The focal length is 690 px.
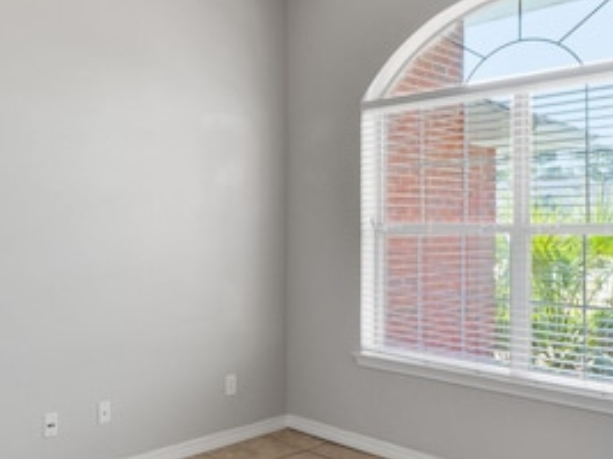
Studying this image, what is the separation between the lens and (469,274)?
11.6 feet

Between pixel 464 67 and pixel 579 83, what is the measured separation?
1.99ft

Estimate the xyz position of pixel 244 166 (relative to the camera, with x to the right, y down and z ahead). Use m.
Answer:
(-0.37, -0.37, 3.98)

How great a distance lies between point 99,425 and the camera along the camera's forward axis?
3.26 metres

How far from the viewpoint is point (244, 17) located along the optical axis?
3971mm

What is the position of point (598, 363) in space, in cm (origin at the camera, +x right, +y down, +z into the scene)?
(121, 57, 313)

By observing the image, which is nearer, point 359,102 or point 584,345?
point 584,345

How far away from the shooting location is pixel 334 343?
4.02 m

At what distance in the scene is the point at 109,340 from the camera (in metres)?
3.29

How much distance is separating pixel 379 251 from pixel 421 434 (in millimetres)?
980

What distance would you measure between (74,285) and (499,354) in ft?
6.68

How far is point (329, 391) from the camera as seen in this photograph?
159 inches

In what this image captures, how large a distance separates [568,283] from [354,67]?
158 cm

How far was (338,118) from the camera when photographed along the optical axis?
397 cm

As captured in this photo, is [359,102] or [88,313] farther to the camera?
[359,102]

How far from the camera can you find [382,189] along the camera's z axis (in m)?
3.89

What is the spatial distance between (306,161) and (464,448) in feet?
5.81

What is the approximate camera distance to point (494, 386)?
3.37 meters

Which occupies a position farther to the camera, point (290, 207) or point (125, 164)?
point (290, 207)

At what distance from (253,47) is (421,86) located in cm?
100

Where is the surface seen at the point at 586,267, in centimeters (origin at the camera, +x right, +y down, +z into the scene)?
(118, 16, 317)
